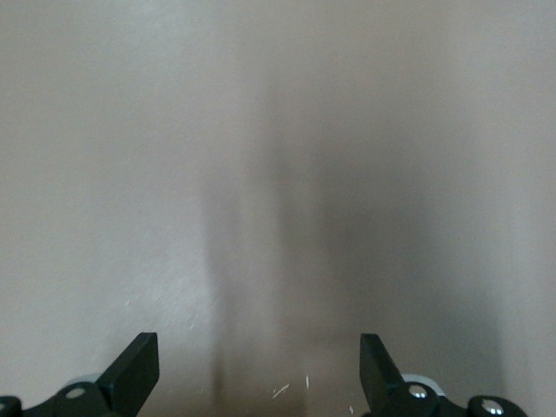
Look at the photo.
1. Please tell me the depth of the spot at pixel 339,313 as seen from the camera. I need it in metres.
around 0.306 m
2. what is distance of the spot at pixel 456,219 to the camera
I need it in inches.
around 12.8 in
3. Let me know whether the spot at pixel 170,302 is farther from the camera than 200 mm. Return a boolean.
true
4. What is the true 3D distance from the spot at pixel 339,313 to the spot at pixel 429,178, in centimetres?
around 15.4 cm
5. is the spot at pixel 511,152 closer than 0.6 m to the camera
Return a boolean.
true
